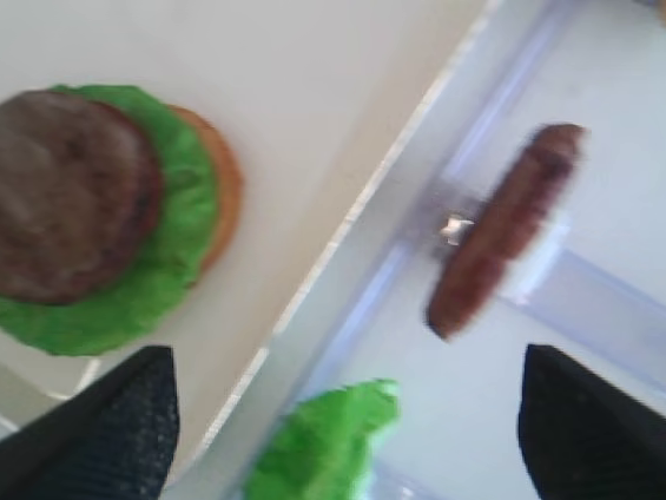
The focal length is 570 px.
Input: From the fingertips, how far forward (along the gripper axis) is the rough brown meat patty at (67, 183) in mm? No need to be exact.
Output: Approximately 128 mm
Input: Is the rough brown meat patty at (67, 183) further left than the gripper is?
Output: Yep
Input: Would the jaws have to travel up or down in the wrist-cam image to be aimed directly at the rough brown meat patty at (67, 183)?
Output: Up
